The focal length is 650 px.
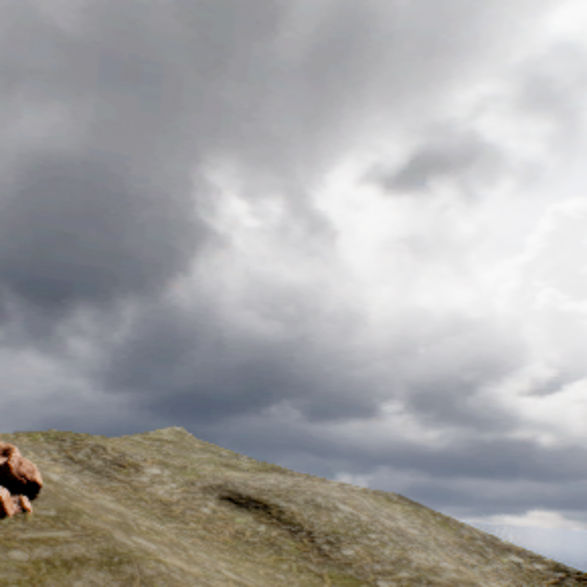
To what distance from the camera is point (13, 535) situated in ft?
56.8

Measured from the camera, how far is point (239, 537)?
35.4 meters

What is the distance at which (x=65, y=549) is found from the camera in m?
17.4

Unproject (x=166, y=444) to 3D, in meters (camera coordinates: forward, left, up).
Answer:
(70.52, 14.52, -17.58)

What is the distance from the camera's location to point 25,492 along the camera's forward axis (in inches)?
799

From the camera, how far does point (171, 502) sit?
128ft

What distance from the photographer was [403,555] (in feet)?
122

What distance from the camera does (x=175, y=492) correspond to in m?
41.3

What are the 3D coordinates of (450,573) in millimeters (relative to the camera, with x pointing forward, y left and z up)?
(35501, -8780, -16088)

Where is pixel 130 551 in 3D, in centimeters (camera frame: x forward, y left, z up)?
(1872, 512, -817)

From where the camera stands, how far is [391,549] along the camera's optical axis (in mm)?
37687

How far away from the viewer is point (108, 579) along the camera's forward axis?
652 inches

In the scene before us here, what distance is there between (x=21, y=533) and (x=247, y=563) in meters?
15.8
